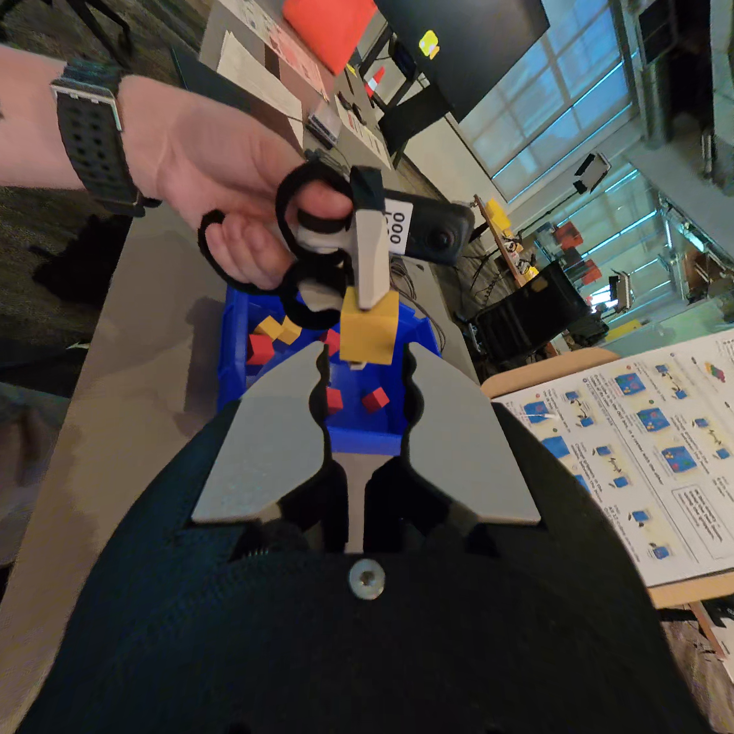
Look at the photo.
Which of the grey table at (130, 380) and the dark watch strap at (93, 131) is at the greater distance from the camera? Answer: the grey table
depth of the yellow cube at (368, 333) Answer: 5.3 inches
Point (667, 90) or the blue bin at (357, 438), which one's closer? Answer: the blue bin at (357, 438)
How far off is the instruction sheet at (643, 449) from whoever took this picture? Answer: 17.3 inches
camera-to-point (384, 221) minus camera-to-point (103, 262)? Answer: -33.1 inches
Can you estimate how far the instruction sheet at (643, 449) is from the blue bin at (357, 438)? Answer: 16.9 inches
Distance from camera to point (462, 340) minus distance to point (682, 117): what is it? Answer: -139.0 inches
